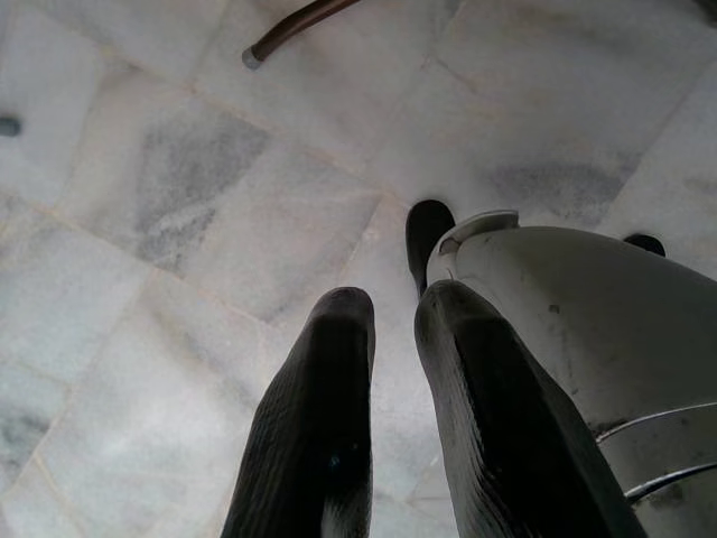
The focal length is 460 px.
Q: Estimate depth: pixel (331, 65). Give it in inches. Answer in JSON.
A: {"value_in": 24.4}
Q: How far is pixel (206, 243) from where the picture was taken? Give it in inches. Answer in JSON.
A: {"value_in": 25.9}
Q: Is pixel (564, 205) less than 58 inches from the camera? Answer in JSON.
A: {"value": true}
